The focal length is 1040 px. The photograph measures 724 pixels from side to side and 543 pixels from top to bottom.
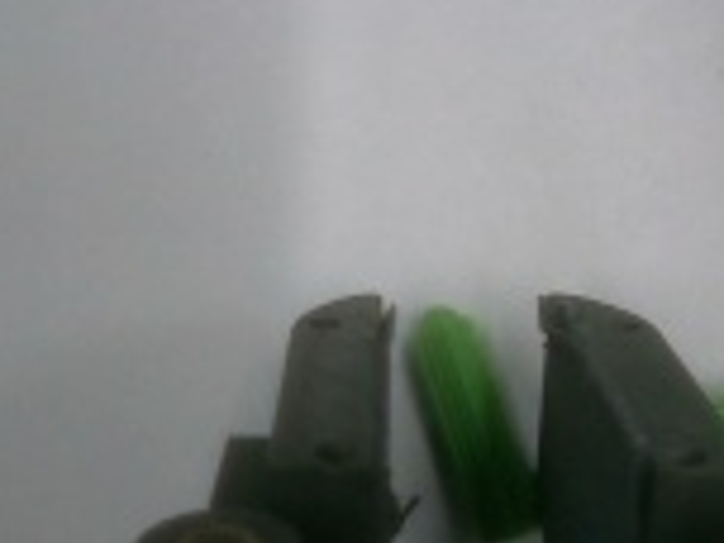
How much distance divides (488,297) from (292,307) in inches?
0.86

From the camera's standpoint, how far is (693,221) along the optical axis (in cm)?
11.7

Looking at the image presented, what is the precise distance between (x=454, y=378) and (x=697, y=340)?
27 millimetres

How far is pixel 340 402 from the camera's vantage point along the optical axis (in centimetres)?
7.9

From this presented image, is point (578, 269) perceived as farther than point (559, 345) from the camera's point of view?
Yes

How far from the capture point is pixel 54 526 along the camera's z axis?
4.44 inches

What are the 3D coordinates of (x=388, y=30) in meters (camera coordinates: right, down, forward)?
(0.003, -0.028, 0.123)

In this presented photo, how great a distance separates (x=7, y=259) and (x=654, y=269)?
7.3 cm

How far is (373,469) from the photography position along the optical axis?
72mm

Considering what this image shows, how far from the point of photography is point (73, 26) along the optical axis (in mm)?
124

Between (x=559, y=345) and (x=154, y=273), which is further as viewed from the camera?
(x=154, y=273)

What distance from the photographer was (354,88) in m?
0.121

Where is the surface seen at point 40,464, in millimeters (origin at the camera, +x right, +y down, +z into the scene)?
(-36, 21, 114)

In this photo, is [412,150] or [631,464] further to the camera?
[412,150]

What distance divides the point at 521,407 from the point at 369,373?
3.5cm

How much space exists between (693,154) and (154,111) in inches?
2.45

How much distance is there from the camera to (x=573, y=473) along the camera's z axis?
0.084 m

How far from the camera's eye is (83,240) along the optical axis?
4.69 inches

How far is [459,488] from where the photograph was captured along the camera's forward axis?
0.113 m

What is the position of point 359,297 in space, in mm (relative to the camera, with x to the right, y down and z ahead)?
(0, 3, 114)
